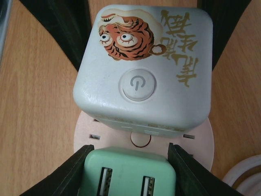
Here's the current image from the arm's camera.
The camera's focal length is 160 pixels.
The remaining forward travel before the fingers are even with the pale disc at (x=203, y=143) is 32 mm.
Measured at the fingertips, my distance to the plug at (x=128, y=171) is 29 mm.
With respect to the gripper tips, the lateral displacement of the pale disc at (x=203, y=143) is 61 mm right.
